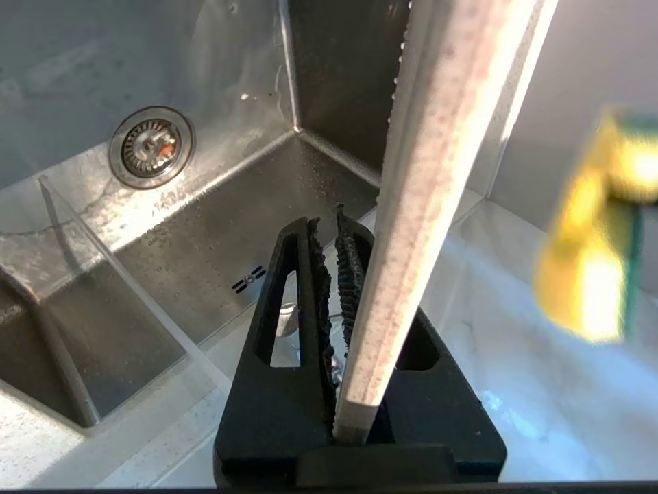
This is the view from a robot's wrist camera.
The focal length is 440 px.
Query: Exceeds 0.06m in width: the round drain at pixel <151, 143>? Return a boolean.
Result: true
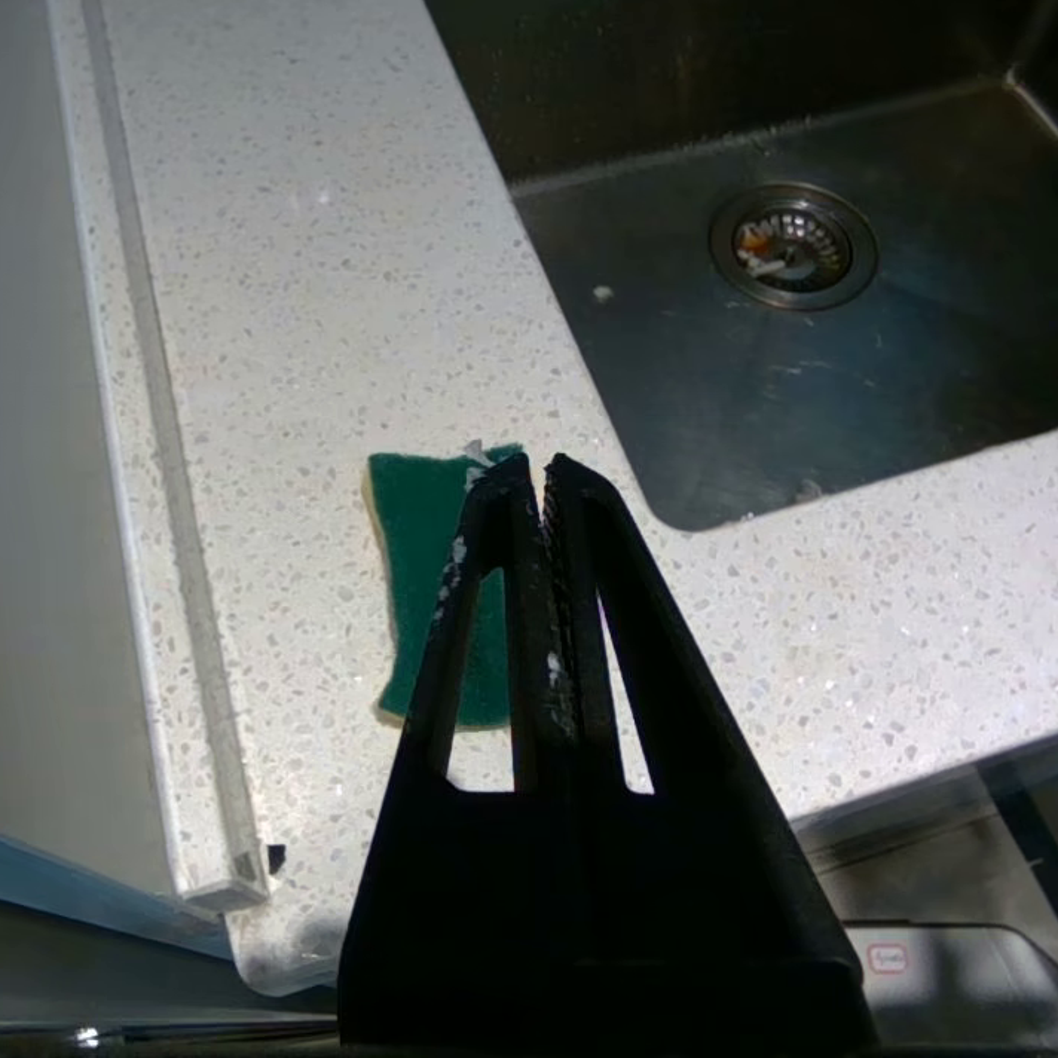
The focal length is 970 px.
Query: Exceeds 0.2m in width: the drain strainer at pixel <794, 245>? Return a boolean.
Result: false
